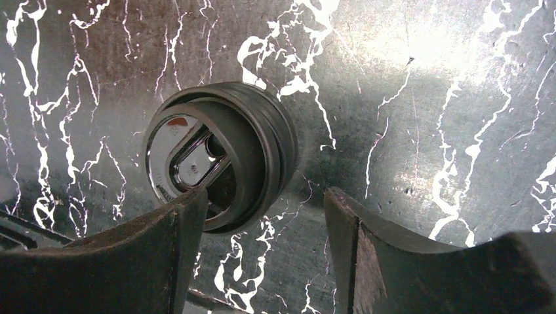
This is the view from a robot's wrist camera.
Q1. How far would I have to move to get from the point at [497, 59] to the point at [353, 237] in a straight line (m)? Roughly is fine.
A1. 0.13

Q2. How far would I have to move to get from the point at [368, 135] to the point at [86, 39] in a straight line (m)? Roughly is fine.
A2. 0.23

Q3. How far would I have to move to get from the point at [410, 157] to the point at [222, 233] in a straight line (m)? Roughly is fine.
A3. 0.12

